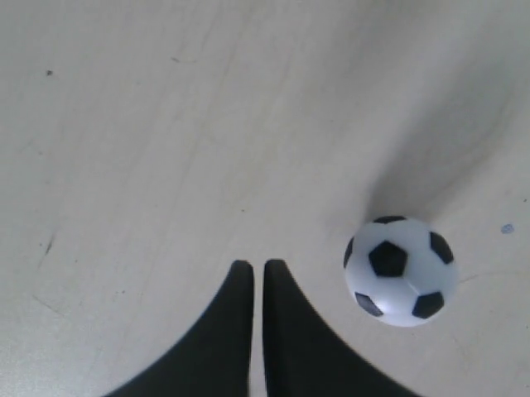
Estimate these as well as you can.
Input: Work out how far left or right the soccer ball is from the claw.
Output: Right 1.6 in
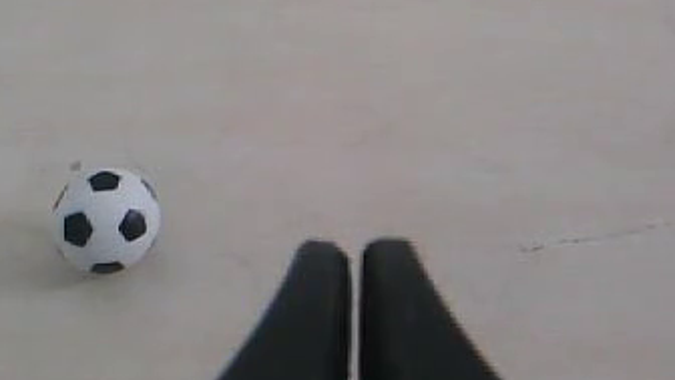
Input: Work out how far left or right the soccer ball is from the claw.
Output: Left 3.2 in
